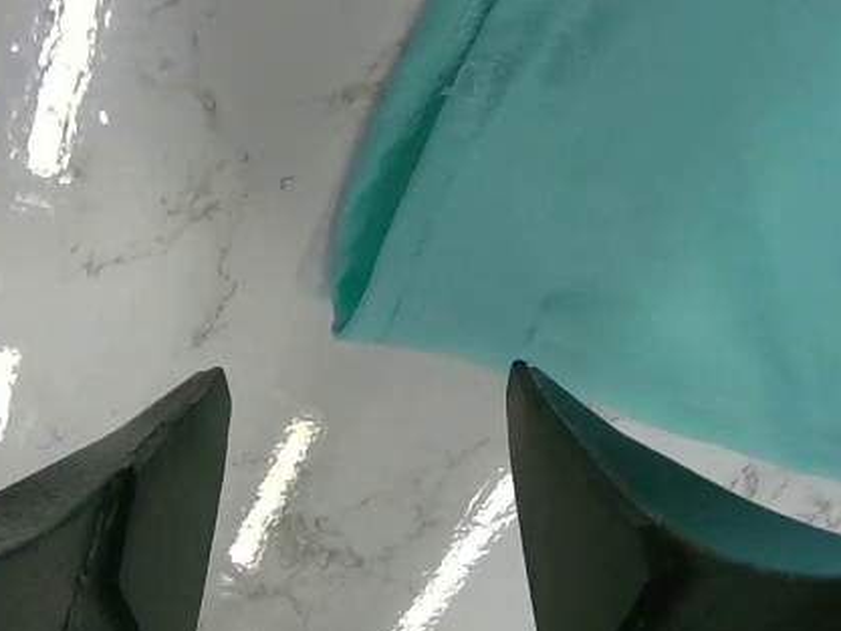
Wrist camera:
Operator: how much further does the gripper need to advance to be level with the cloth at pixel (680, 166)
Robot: Close to 6.3 centimeters.
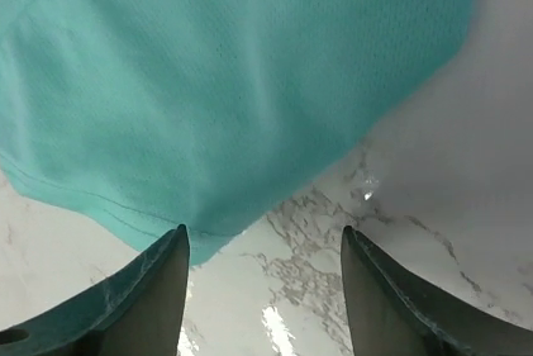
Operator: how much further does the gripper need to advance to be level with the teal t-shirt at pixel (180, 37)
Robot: Close to 4.5 centimeters.
